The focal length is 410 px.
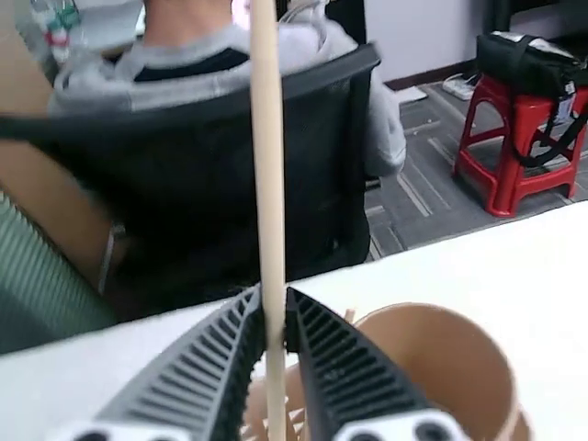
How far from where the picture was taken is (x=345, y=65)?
0.484 meters

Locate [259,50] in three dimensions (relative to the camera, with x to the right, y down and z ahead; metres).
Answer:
(-0.008, -0.040, 0.098)

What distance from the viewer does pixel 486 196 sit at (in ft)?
4.730

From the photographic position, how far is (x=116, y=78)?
51.6 cm

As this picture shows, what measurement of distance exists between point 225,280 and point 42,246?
0.477 meters

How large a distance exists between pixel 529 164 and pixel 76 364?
136.7 cm

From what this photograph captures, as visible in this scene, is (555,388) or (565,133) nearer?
(555,388)

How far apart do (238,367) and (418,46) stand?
228.5 cm

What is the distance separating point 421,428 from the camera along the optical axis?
0.073 meters

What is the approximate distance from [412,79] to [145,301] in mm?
1891

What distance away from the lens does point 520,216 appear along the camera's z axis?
4.551 ft

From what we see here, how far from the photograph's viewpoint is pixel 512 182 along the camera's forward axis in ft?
4.464

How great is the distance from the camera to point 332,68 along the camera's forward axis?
48.3 centimetres

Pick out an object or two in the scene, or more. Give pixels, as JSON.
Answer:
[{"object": "chopstick", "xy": [266, 184]}]

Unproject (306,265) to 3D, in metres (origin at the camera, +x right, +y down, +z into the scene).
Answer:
(0.022, 0.085, 0.799)

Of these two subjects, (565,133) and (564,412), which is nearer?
(564,412)

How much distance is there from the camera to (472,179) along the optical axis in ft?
5.003

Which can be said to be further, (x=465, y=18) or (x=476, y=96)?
(x=465, y=18)
